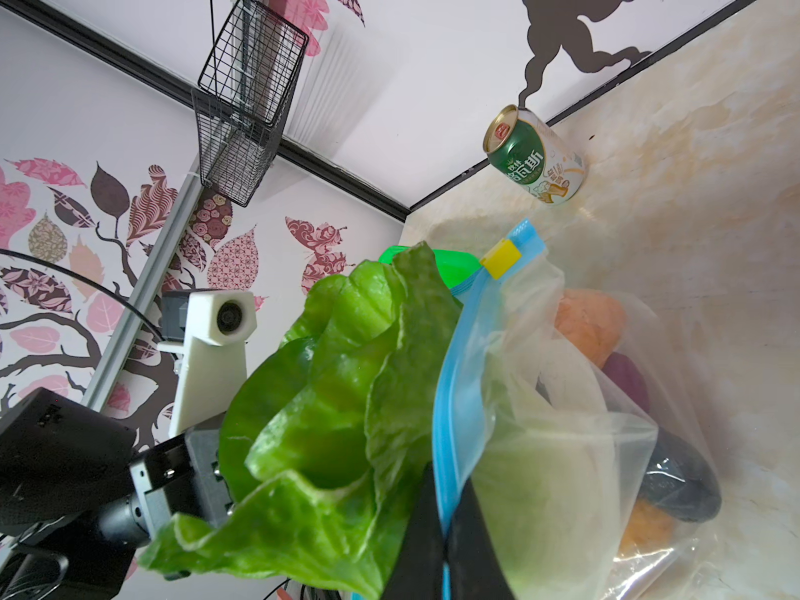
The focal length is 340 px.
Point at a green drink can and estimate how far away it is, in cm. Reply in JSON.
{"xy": [523, 146], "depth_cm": 35.2}
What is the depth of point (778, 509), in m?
0.188
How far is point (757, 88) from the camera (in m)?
0.272
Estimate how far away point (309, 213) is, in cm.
82.2
